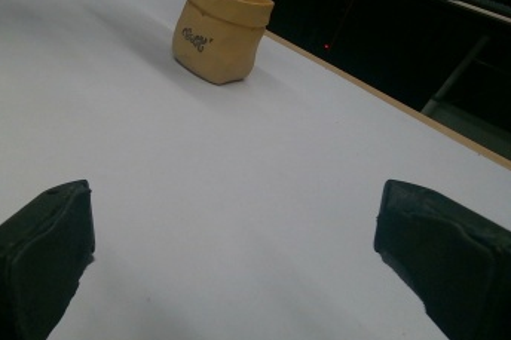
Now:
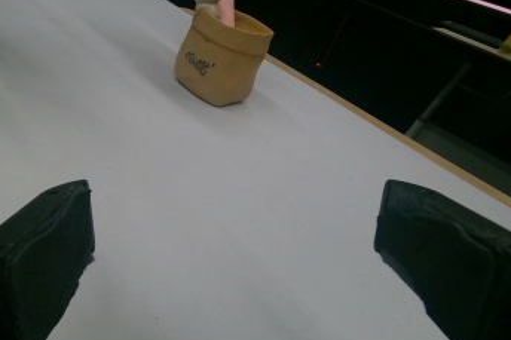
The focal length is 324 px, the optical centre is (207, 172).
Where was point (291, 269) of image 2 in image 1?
[295, 250]
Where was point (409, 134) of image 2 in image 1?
[423, 112]
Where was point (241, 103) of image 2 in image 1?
[242, 80]
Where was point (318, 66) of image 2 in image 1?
[326, 47]
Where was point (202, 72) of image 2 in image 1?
[200, 48]
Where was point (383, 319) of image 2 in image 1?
[396, 302]
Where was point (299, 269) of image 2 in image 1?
[303, 250]
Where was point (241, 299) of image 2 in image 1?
[240, 282]
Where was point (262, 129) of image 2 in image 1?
[264, 107]
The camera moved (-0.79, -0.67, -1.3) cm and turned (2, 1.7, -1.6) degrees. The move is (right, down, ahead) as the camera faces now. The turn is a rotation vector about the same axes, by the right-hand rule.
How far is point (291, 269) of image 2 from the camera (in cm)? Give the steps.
Match in image 1: (295, 250)
Lens distortion: small
Corrected for the turn = (295, 250) rotated by (-2, -1.7, 1.6) degrees = (283, 264)
Shift in x = 283 - 291 = -8 px, too small to triangulate
Depth ≈ 18.9 cm
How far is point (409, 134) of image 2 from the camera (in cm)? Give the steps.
Match in image 1: (423, 112)
Lens distortion: small
Corrected for the turn = (423, 112) rotated by (-2, -1.7, 1.6) degrees = (410, 130)
Shift in y = 130 - 134 = -4 px, too small to triangulate
Depth ≈ 149.2 cm
